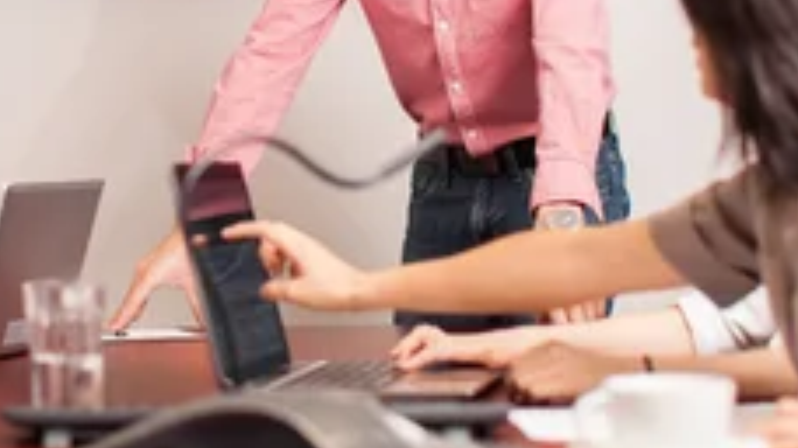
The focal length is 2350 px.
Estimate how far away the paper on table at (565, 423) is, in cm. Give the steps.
Edges: (510, 424), (768, 418)
True size: about 21.9 cm
Size in the image = sqrt((768 - 510)^2 + (424 - 418)^2) = 258 px
Depth = focal length * true size / size in the image = 2350 * 21.9 / 258 = 199.5 cm
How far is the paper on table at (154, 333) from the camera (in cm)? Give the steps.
Edges: (102, 336), (205, 333)
True size: about 12.8 cm
Size in the image = sqrt((205 - 102)^2 + (336 - 333)^2) = 103 px
Depth = focal length * true size / size in the image = 2350 * 12.8 / 103 = 292.0 cm
